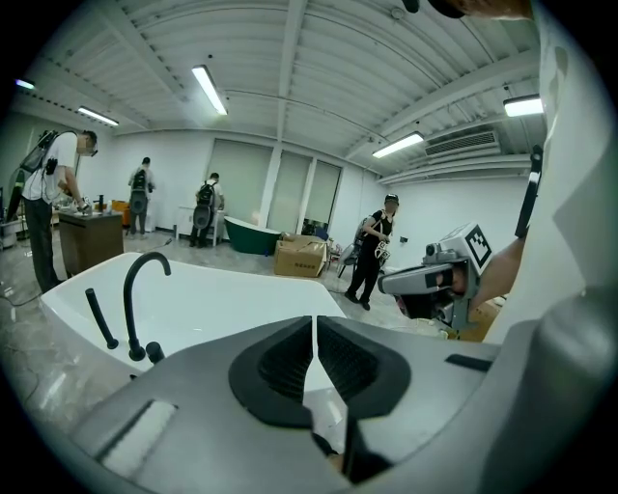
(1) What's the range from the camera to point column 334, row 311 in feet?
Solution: 2.4 ft
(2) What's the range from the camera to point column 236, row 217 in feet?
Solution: 11.4 ft
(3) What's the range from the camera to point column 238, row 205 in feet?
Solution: 11.3 ft
